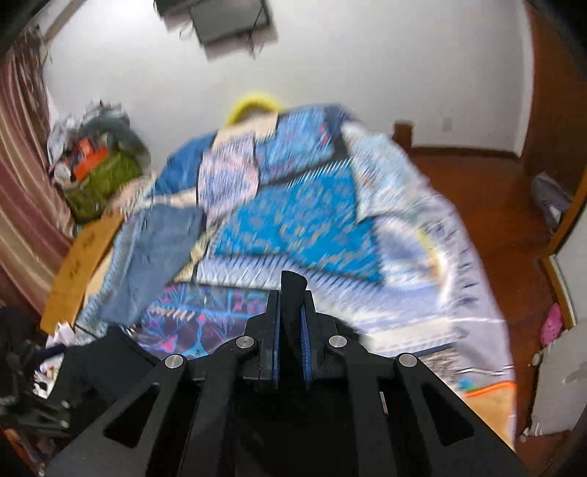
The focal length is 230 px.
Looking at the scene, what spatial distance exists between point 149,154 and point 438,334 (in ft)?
6.28

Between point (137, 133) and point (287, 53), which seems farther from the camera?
point (137, 133)

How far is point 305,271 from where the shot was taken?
29.9 centimetres

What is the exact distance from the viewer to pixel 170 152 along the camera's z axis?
1433 mm

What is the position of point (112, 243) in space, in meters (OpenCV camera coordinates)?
(-0.614, 0.001, 0.632)

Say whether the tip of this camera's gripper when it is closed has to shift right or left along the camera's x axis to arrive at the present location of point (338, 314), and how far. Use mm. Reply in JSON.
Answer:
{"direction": "right", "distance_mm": 62}

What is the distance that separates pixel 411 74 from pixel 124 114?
1.93m

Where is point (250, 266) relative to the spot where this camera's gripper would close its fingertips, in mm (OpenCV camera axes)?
(-50, -5, 177)

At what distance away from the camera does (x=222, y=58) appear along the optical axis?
945 millimetres

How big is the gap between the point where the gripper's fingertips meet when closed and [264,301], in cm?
16.9

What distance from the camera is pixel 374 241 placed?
337 millimetres

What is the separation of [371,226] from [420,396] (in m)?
0.32

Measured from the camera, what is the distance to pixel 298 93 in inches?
44.57

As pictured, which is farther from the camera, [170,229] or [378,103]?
[378,103]

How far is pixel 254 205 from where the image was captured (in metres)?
0.41

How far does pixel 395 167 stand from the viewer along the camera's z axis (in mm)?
398

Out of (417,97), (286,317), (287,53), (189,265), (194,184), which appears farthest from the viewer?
(417,97)

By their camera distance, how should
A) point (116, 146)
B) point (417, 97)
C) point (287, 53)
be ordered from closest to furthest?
1. point (287, 53)
2. point (417, 97)
3. point (116, 146)

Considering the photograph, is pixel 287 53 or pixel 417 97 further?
pixel 417 97

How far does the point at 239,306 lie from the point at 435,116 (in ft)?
5.45

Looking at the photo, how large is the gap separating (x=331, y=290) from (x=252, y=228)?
0.15 metres

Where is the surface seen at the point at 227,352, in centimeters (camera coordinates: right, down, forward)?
(-2.1, 3.9, 7.3)

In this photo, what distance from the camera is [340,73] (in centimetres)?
101.4

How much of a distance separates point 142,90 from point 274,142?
1.29 meters

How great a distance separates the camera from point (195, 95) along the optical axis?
3.674ft

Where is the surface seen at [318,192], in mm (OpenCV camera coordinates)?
(65, -101, 440)

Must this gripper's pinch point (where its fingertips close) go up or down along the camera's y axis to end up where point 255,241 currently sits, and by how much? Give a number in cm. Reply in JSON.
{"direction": "up", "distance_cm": 4.0}
